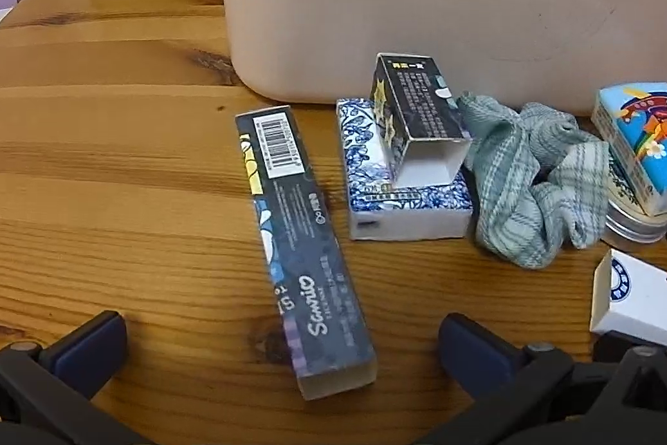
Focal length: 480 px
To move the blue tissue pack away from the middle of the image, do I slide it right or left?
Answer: Right
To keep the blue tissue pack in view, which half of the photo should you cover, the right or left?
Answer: Left
